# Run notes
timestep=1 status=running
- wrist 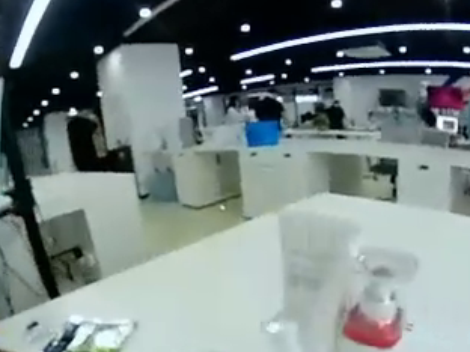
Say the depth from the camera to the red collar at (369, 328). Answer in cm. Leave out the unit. 15.7
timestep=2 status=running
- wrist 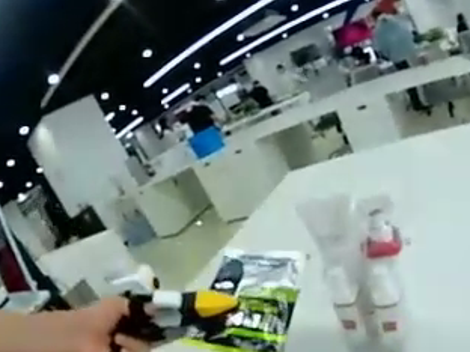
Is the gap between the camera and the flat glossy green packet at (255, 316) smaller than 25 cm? No
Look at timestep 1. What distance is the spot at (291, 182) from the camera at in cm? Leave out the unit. 268.9
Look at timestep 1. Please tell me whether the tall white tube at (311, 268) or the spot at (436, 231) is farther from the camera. spot at (436, 231)
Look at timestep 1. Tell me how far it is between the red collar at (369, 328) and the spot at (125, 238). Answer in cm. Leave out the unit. 204.2
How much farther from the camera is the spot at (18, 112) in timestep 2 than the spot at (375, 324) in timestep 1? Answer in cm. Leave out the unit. 341.3
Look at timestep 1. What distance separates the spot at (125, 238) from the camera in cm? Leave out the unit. 200.2
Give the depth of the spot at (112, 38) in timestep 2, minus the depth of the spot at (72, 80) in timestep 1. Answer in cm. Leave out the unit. -135.4
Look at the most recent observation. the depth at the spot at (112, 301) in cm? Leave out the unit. 33.7
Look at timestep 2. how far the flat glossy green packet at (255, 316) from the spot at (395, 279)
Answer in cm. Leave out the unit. 15.7
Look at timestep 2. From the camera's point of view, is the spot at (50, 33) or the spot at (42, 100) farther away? spot at (42, 100)
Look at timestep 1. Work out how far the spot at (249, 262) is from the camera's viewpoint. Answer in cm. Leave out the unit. 57.0
